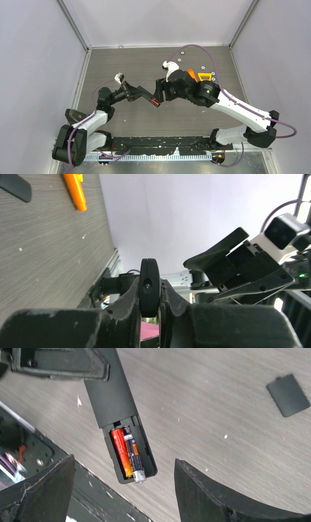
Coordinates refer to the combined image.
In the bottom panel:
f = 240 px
Please estimate the real-world length of the small flat black lid at [288, 395], taking its longest visible dimension. Use a full sentence.
=> In real life, the small flat black lid at [288, 395] is about 6.1 centimetres long.
closer one? the small flat black lid at [288, 395] / the dark grey battery at [134, 453]
Use a full sentence.
=> Of the two, the small flat black lid at [288, 395] and the dark grey battery at [134, 453], the one nearest the camera is the dark grey battery.
Measure the red-orange battery at [120, 448] to the dark grey battery at [134, 453], straight line. Use a full sentence.
=> As the crow flies, the red-orange battery at [120, 448] to the dark grey battery at [134, 453] is 1.5 centimetres.
What's the z-distance of the red-orange battery at [120, 448] from the camera? Use a full sentence.
=> The z-distance from the camera to the red-orange battery at [120, 448] is 21.7 centimetres.
